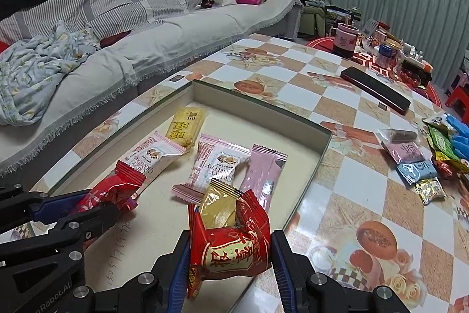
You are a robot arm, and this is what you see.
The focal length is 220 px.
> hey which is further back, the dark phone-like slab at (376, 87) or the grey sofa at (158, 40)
the grey sofa
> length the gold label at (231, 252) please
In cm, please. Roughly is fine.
2 cm
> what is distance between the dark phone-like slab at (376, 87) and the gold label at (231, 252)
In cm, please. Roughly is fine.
46 cm
